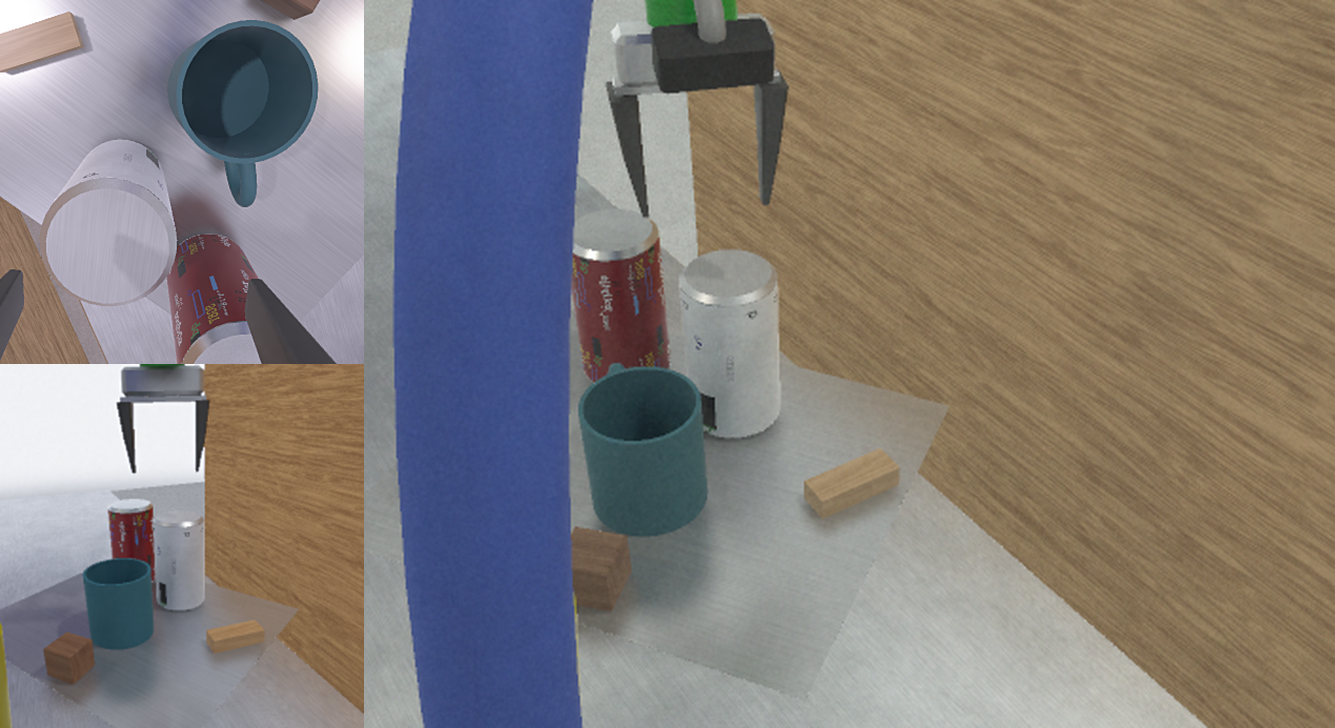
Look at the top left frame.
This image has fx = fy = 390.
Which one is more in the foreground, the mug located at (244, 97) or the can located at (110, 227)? The can is the nearer one.
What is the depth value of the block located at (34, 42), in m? Looks like 0.254 metres.
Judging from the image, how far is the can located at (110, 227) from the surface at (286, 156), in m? approx 0.175 metres
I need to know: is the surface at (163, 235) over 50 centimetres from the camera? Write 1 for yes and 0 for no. 0
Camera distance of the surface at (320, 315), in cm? Around 34.9 centimetres.
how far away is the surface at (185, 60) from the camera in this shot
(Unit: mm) The camera is 206 millimetres from the surface at (185, 60).
